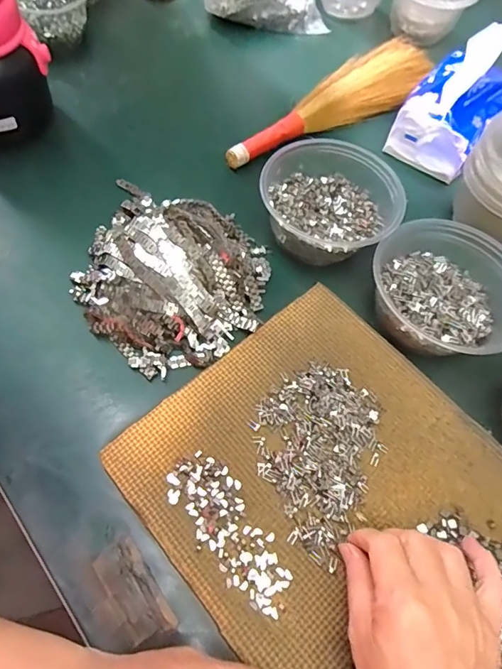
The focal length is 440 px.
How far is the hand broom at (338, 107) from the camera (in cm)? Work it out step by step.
Endpoints: (225, 154), (429, 58)
True span: about 27.5 cm
Apparent span = sqrt((429 - 225)^2 + (154 - 58)^2) = 225 px
Depth = focal length * true span / apparent span = 440 * 27.5 / 225 = 53.8 cm
